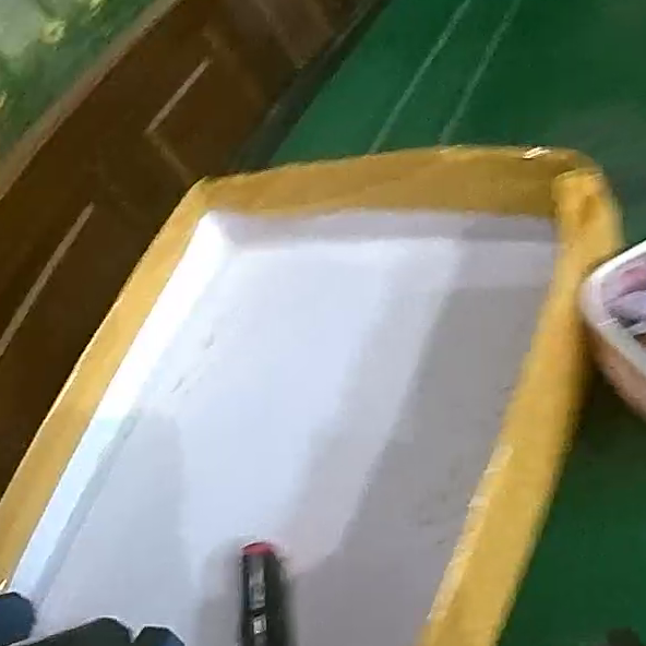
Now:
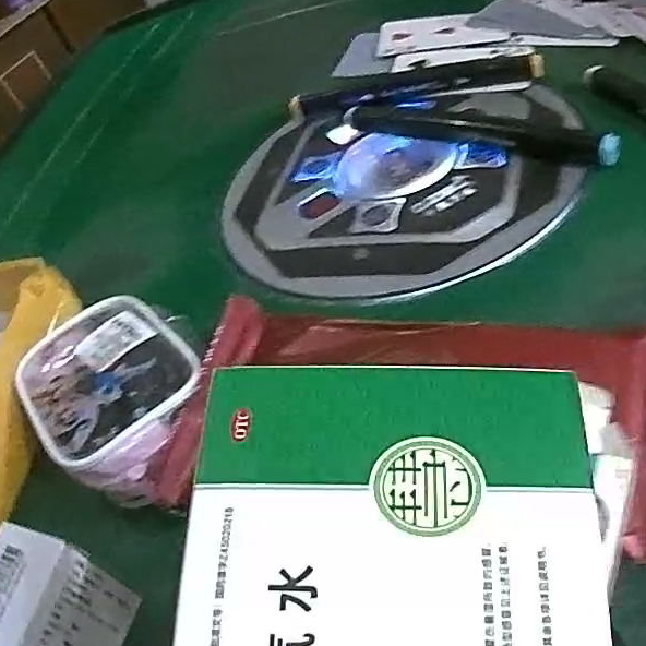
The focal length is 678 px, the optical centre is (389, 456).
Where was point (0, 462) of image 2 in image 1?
[559, 419]
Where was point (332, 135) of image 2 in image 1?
out of view
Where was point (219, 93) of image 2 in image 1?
out of view
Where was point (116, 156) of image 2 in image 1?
[547, 60]
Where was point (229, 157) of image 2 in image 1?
out of view
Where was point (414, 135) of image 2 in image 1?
out of view
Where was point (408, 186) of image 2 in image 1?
out of view
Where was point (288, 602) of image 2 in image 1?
out of view
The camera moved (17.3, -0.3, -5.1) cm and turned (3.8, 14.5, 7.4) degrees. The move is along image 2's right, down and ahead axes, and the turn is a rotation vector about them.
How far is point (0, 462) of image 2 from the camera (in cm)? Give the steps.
In image 1: (559, 419)
Lens distortion: too large to triangulate
Estimated depth ≈ 26.7 cm
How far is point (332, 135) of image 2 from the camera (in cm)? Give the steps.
In image 1: out of view, so can't triangulate
Estimated depth ≈ 35.5 cm
